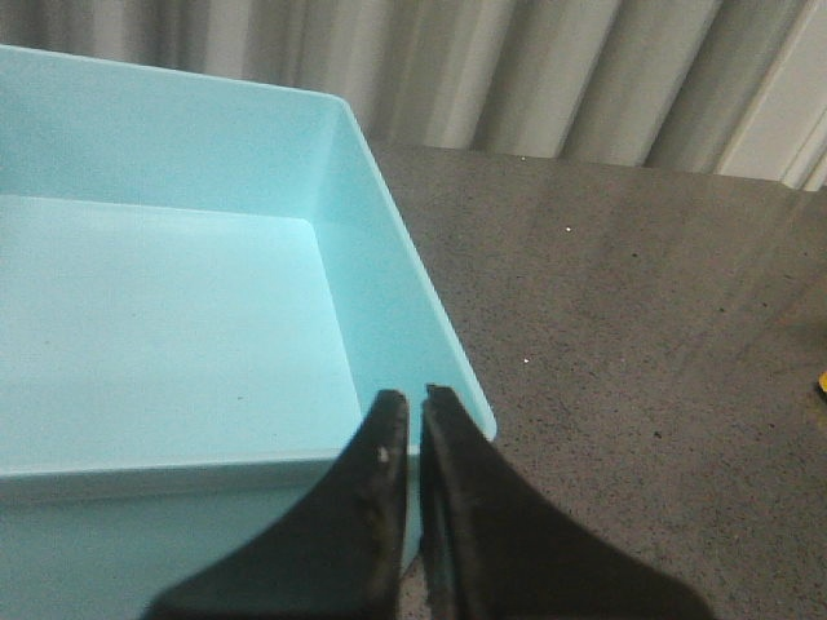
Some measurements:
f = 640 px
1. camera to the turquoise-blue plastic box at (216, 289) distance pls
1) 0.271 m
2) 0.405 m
2
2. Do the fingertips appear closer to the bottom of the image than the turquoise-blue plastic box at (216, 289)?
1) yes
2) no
1
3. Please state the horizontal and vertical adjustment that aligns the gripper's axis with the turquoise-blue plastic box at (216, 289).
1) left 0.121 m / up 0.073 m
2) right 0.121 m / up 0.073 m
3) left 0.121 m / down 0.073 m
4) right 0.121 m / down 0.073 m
3
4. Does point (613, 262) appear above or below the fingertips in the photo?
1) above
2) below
1
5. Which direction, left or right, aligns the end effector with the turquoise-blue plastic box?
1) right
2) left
2
